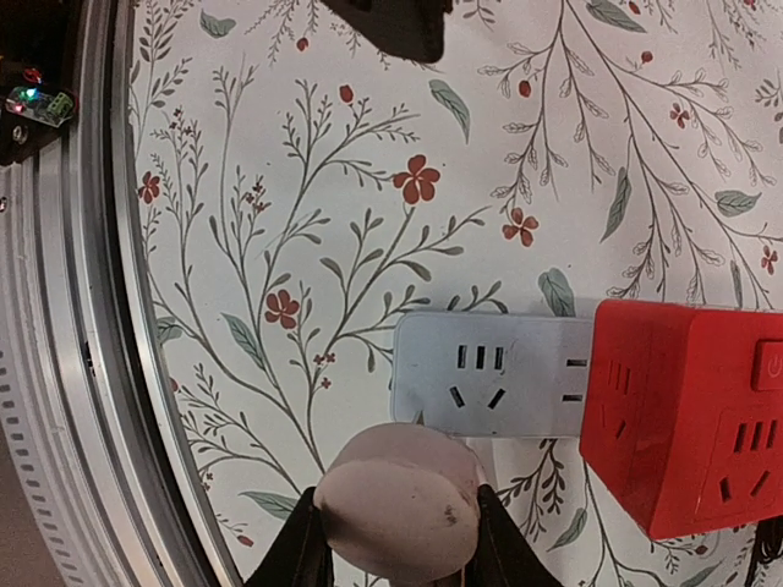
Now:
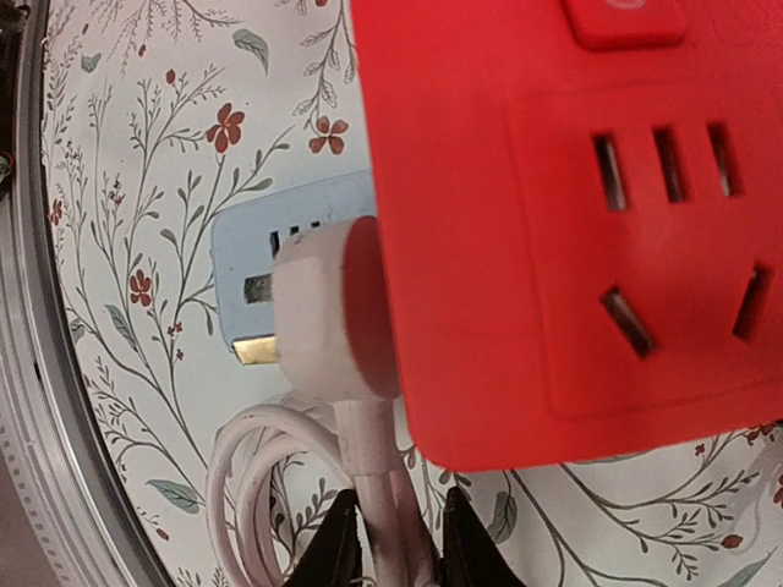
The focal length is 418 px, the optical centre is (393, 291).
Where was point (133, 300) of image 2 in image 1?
[270, 318]
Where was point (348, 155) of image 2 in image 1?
[535, 250]
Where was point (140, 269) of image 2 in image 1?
[284, 290]
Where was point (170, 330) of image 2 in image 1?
[318, 359]
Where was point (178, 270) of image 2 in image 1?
[340, 304]
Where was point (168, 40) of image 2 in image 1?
[342, 49]
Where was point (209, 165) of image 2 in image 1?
[394, 211]
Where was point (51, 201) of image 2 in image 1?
[142, 171]
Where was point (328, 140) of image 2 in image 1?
[520, 231]
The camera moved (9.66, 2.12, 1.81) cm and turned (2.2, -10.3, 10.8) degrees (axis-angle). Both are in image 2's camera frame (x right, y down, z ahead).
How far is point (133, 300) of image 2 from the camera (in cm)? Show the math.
Match in image 1: (270, 318)
Lens distortion: too large to triangulate
Depth by eye: about 15.9 cm
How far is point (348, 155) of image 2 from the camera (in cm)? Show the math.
Match in image 1: (535, 250)
Lens distortion: small
Without the rotation = (535, 250) rotated by (-2.2, 10.3, -10.8) degrees = (614, 228)
Shift in x = 614 - 348 = 266 px
Pixels from centre = 614 - 393 = 221 px
Depth = (focal length * move right - pixels from centre * move ahead) / shift = (418 * 9.66 - 221 * 1.81) / 266 = (4037.88 - 400.01) / 266 = 3637.87 / 266 = 13.7 cm
